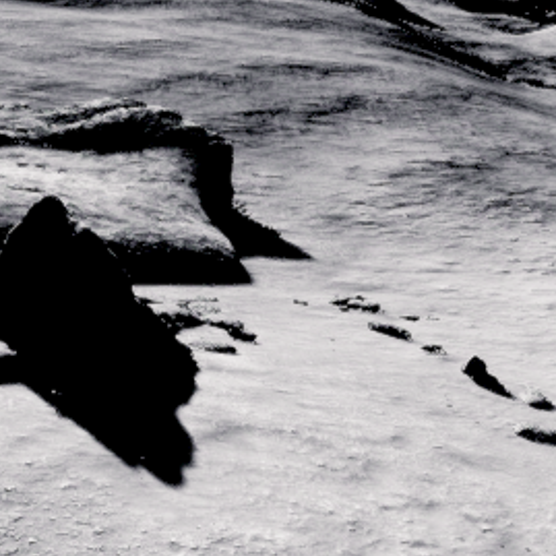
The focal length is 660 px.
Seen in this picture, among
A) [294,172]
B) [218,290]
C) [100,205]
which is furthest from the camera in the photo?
[294,172]

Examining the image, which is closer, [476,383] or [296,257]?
[476,383]

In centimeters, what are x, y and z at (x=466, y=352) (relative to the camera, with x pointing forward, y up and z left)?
(2010, -211, -572)

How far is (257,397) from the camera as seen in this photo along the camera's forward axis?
12.5 metres

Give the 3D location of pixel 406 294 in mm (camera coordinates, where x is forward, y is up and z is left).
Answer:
(27693, -544, -5430)

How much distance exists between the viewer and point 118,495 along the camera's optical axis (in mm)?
8202

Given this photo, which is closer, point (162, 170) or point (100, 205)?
point (100, 205)

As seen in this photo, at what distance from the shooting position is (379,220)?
4206 centimetres

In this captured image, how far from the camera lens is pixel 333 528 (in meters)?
8.66

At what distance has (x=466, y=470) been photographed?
11283 millimetres

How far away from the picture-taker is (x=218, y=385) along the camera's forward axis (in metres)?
12.8

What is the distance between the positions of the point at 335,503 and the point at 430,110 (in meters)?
70.1

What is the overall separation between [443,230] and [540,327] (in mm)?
16526

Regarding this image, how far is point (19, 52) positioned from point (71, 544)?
7895 centimetres

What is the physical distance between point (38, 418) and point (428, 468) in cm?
583

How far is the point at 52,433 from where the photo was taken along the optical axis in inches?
362

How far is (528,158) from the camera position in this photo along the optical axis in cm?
6033

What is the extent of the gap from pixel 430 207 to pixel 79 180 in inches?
955

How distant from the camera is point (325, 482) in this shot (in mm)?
9701

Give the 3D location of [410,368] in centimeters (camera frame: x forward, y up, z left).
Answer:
(1710, -217, -341)

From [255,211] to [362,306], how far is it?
61.7 ft

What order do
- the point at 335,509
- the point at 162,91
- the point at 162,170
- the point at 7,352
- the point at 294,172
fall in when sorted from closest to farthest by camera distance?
1. the point at 335,509
2. the point at 7,352
3. the point at 162,170
4. the point at 294,172
5. the point at 162,91
